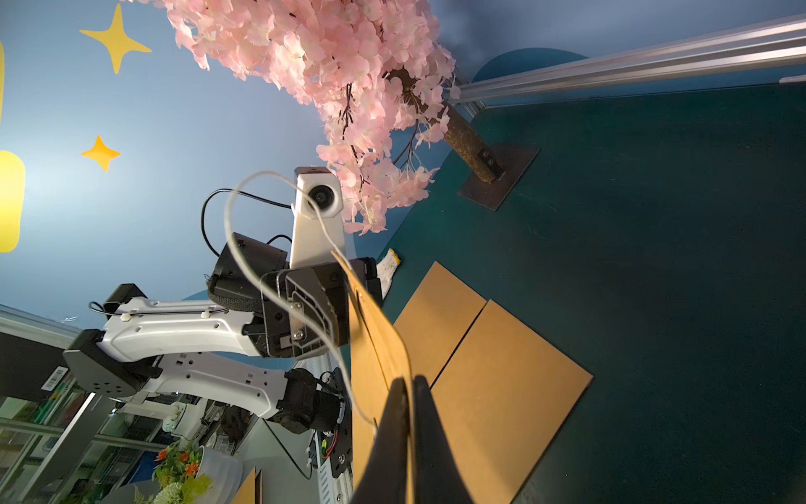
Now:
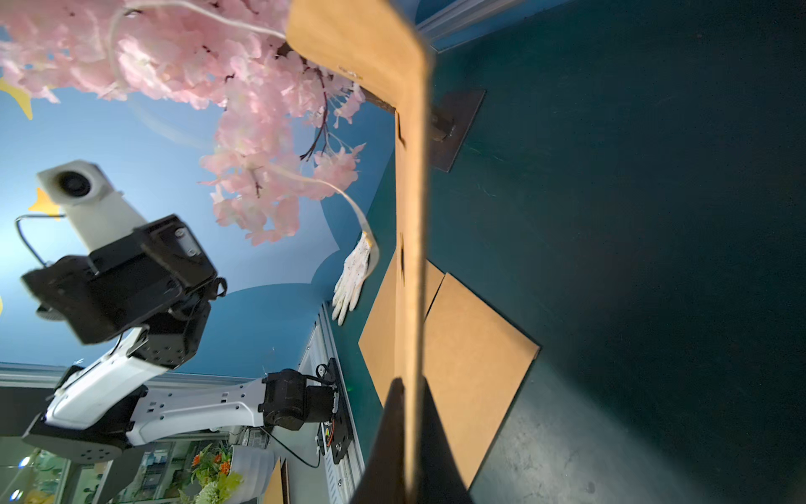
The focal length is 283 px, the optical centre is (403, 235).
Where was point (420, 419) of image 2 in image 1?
on the gripper
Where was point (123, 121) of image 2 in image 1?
[199, 96]
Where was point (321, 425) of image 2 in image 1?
[317, 435]
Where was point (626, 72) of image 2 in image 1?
[682, 161]
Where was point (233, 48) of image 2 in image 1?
[360, 63]
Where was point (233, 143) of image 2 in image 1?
[354, 140]
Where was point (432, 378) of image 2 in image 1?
[466, 396]
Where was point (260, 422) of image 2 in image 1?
[270, 416]
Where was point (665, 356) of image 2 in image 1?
[723, 393]
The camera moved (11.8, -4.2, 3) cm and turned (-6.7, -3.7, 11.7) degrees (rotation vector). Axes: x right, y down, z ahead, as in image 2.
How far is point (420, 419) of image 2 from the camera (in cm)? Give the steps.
Match in image 1: it moves with the camera, so can't triangulate
Depth by eye ≈ 7.1 cm
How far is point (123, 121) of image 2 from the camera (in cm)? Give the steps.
Match in image 1: (199, 96)
Lens distortion: small, but non-square pixels can throw off triangulation
Depth by eye ≈ 57.6 cm
